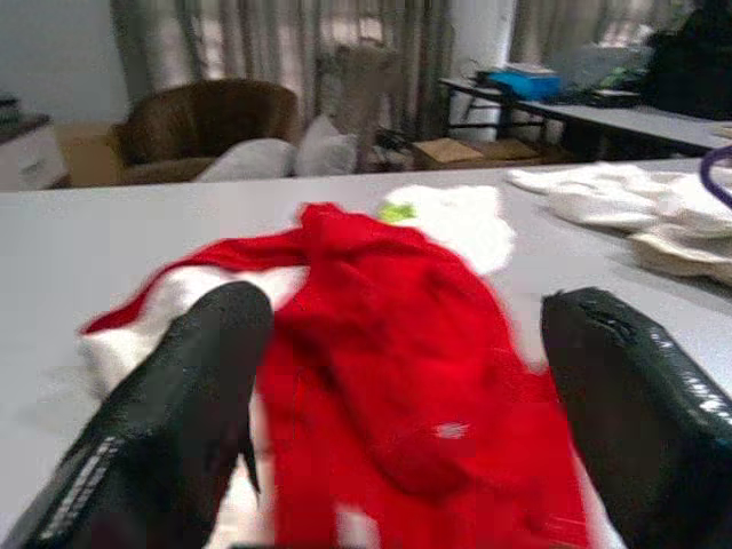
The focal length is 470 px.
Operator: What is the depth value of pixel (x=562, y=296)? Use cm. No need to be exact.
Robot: Depth: 10 cm.
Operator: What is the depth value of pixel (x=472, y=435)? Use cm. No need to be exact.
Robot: Depth: 23 cm.
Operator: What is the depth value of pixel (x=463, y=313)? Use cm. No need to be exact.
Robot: Depth: 31 cm.
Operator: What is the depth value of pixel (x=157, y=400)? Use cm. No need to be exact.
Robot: Depth: 6 cm.
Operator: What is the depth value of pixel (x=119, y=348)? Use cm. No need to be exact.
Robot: Depth: 29 cm.
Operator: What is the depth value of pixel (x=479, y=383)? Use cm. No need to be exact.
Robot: Depth: 26 cm.
